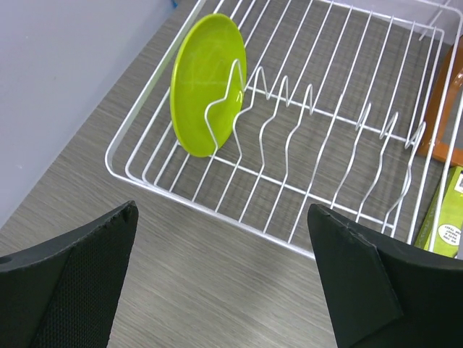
Poking the dish rack at pixel (338, 148) so it moves away from the image's vertical centre line: left or right side? Format: JSON
Answer:
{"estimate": "left"}
Viewed in portrait after an anticlockwise quarter-turn, does the dish rack at pixel (338, 148) lie toward the bottom or top? Format: JSON
Answer:
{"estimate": "top"}
